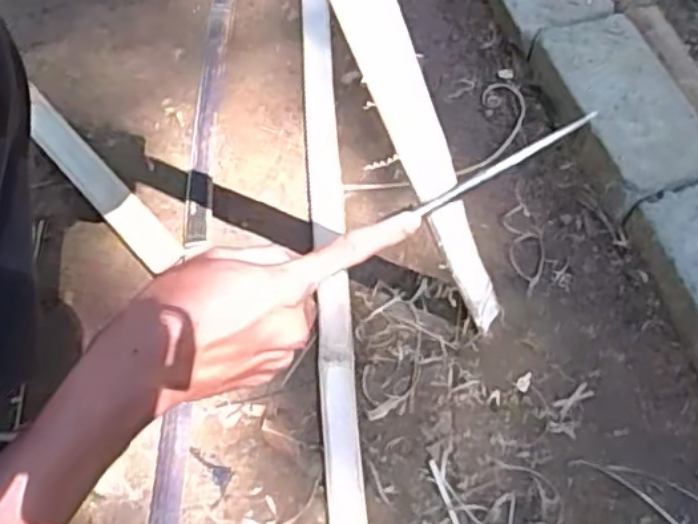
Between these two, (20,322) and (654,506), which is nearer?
(20,322)

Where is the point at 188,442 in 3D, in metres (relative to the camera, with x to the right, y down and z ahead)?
(-0.135, 0.150, 0.638)

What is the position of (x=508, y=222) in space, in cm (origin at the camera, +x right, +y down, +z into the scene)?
(16.0, -4.0, 74.1)

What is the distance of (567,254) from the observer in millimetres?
730

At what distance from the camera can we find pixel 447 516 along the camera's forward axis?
635mm

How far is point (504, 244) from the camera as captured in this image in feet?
2.395

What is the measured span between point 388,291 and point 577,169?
0.747 ft

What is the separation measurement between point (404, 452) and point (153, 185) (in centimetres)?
36.4

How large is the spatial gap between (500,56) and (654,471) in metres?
0.450

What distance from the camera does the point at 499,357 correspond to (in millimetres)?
688

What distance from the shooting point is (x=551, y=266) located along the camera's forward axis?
0.729 meters

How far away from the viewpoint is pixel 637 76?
0.738 meters

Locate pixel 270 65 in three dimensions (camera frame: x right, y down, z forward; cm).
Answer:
(-8.6, -21.7, 81.8)

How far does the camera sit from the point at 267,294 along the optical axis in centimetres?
38.9

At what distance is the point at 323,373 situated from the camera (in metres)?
0.659

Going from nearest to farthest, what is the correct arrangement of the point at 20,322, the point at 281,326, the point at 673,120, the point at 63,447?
the point at 63,447 → the point at 281,326 → the point at 20,322 → the point at 673,120

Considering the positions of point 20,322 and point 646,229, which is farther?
point 646,229

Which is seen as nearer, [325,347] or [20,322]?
[20,322]

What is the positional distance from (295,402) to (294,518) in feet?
0.318

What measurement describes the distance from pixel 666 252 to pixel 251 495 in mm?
420

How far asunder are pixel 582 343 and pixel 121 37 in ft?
1.945

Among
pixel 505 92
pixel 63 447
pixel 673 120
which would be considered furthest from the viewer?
pixel 505 92

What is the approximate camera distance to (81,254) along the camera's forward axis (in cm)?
72.1
